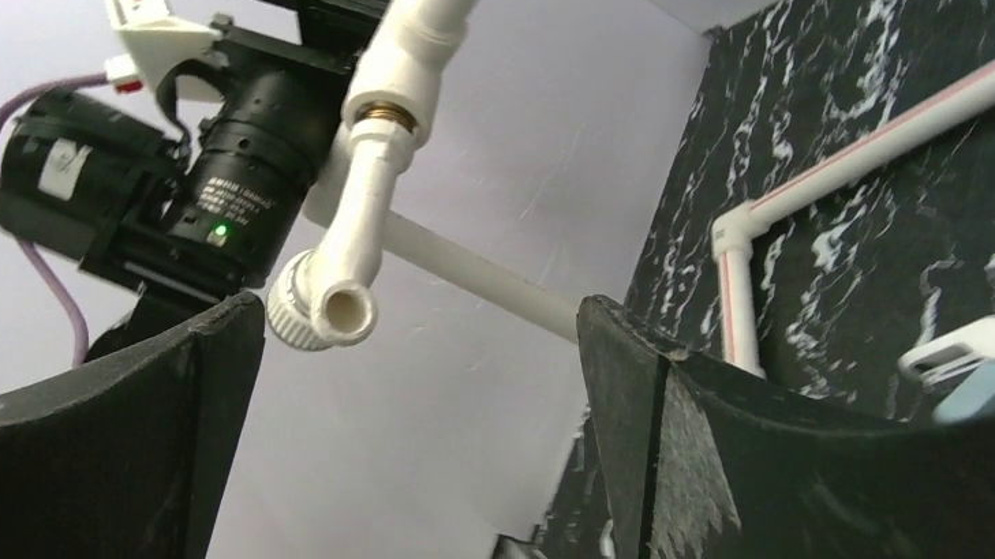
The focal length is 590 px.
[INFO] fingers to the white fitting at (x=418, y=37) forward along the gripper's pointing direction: 132 millimeters
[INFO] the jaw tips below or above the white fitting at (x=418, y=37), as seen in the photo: below
